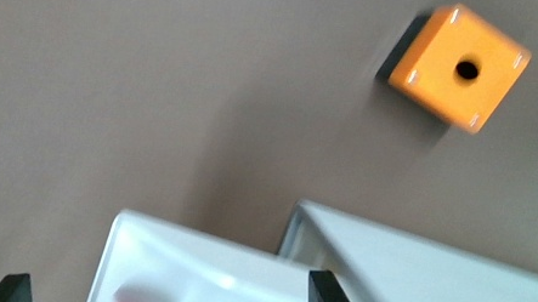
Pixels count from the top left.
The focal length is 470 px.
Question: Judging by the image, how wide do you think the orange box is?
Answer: 8.4 cm.

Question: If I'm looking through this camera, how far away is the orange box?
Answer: 38.2 cm.

